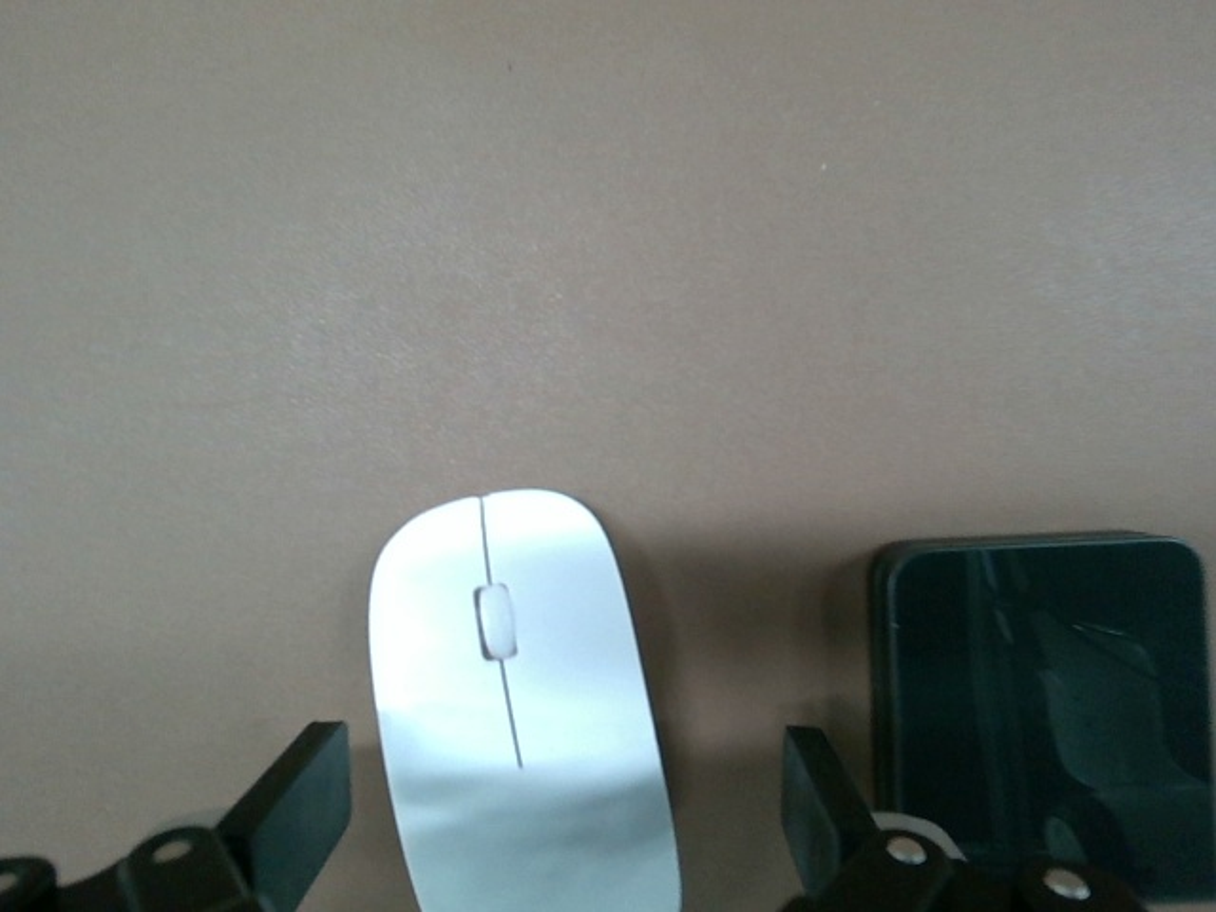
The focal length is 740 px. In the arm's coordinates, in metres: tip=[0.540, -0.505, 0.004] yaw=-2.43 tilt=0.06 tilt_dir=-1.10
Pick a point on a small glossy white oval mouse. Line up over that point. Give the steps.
Small glossy white oval mouse: pixel (519, 715)
Spot straight below the gripper: (567, 742)
Offset right in the image ≈ -0.010 m
Offset up in the image ≈ 0.008 m
Image right, in the arm's axes = (cos(yaw), sin(yaw)) = (cos(-2.43), sin(-2.43)) = (-0.757, -0.653)
Image up, in the arm's axes = (-sin(yaw), cos(yaw)) = (0.653, -0.757)
Move = offset right × image right + offset up × image up = -0.010 × (-0.757, -0.653) + 0.008 × (0.653, -0.757) = (0.013, 0.000) m
Target = tip + move = (0.540, -0.505) + (0.013, 0.000) = (0.553, -0.505) m
Distance to move = √(0.013² + 0.000²) = 0.013 m
Already lined up (within 0.02 m)? 0.013 < 0.02, so yes
